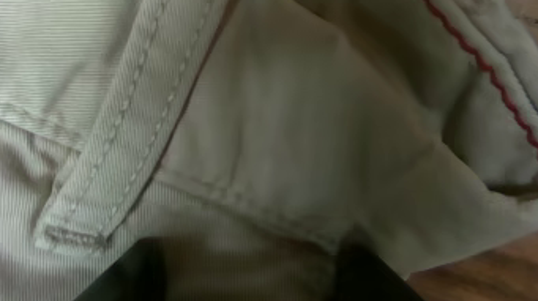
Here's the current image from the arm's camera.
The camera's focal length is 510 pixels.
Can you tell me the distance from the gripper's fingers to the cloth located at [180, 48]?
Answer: Around 0.043 metres.
